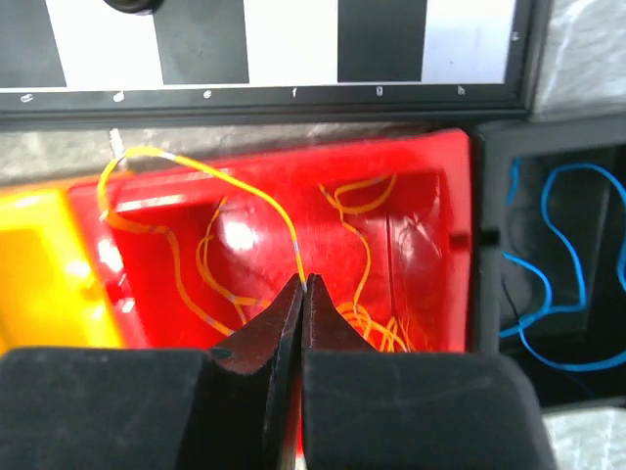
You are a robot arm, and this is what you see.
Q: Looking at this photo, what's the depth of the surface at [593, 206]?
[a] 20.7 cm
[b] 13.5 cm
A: [a]
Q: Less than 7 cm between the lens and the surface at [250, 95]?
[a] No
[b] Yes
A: [a]
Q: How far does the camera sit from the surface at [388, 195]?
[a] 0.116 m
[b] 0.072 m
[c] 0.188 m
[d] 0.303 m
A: [c]
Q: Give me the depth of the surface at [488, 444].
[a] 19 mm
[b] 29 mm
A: [b]
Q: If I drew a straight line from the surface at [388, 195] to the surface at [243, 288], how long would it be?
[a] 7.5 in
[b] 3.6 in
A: [b]
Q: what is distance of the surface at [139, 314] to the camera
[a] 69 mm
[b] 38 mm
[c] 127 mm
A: [c]
